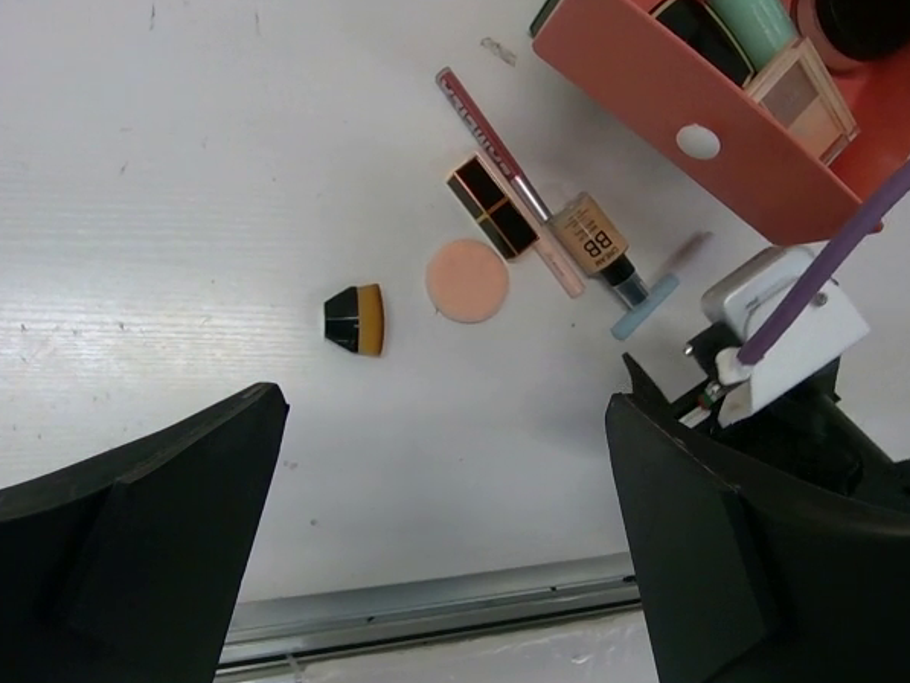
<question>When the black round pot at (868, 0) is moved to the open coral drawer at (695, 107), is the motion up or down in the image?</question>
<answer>Down</answer>
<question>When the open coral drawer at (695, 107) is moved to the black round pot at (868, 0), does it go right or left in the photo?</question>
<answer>Right</answer>
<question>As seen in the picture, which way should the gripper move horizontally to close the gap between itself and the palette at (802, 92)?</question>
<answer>Right</answer>
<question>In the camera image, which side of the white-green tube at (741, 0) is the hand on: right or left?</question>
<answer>Left</answer>
